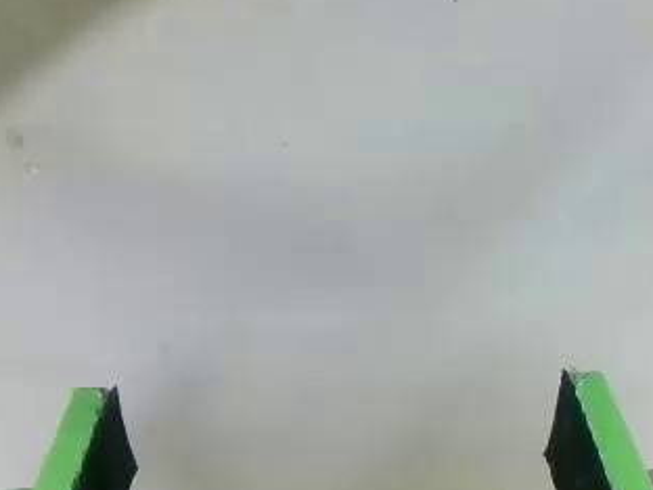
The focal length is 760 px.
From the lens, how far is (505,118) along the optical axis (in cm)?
23.2

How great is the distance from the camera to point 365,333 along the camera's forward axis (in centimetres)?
23.6

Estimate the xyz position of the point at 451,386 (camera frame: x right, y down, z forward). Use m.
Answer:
(0.039, 0.044, 0.232)

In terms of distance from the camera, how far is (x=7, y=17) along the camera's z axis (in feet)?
0.844

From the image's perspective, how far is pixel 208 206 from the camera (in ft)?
0.801

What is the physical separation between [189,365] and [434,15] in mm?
138

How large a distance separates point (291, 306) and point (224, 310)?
2.2cm

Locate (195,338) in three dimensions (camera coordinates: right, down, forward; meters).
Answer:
(-0.042, 0.030, 0.244)

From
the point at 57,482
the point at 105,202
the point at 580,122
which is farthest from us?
the point at 105,202

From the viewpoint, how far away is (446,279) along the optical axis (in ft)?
0.766

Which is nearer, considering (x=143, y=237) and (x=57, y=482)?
(x=57, y=482)

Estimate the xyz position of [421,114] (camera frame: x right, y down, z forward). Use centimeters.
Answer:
(3.0, -4.1, 23.6)

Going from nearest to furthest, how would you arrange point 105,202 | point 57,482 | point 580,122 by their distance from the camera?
point 57,482 → point 580,122 → point 105,202

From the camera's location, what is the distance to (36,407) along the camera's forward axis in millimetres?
251

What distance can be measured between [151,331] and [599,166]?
0.154 meters

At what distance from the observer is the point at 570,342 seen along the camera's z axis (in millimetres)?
228

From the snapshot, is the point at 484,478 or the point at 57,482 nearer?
the point at 57,482

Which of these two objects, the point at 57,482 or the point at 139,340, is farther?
the point at 139,340

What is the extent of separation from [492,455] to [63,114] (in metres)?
0.184

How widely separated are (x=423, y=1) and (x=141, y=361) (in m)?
0.150

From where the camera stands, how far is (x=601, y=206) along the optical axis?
0.227 m

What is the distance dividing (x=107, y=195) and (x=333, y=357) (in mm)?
93

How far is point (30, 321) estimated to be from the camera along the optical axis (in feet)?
0.827
